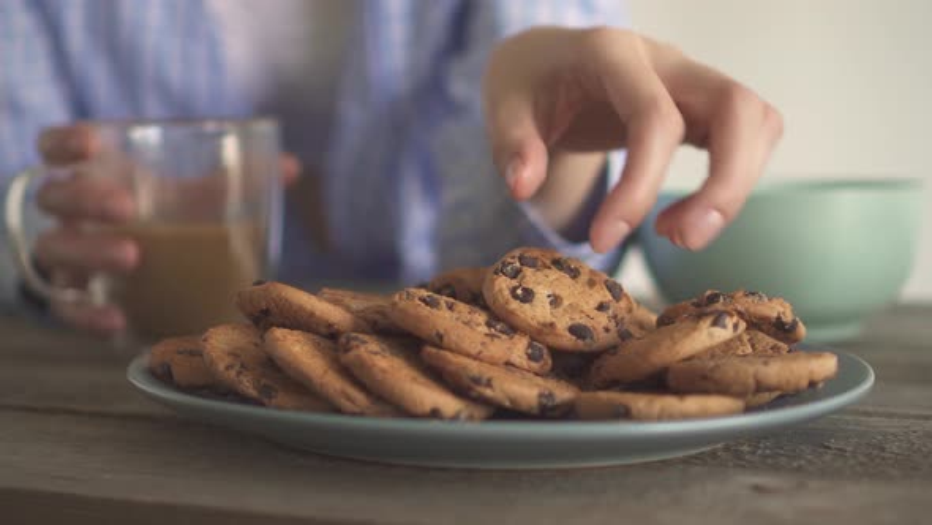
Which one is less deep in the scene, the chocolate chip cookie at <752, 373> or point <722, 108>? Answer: The chocolate chip cookie at <752, 373> is nearer.
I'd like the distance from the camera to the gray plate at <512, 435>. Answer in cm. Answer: I'd say 51.4 centimeters.
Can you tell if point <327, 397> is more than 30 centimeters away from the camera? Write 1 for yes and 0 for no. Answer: 1
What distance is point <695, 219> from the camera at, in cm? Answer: Roughly 68.5 centimeters.
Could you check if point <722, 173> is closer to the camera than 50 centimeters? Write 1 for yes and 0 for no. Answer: 0
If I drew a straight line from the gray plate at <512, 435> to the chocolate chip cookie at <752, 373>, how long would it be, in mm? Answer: About 92 millimeters.
